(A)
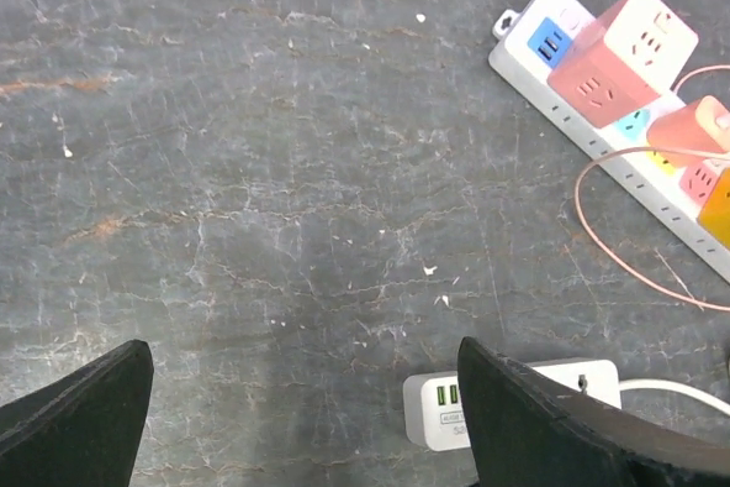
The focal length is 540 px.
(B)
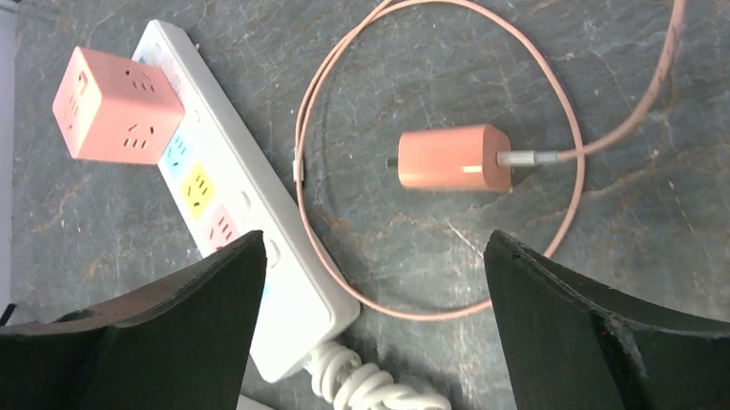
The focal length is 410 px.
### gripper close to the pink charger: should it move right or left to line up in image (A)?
right

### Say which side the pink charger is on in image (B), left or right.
left

